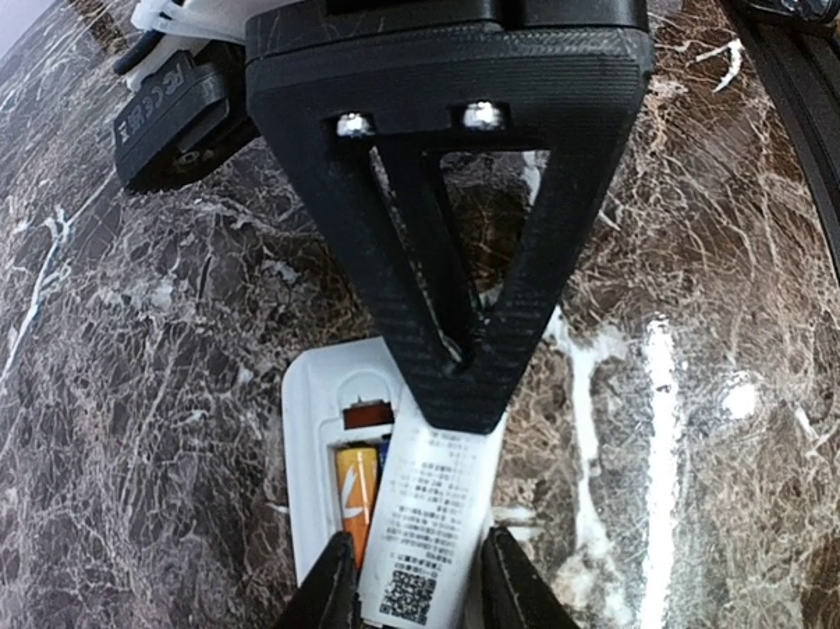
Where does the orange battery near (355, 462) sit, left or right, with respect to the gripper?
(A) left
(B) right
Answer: (A) left
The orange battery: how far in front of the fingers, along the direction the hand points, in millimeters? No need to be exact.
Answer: 17 mm.
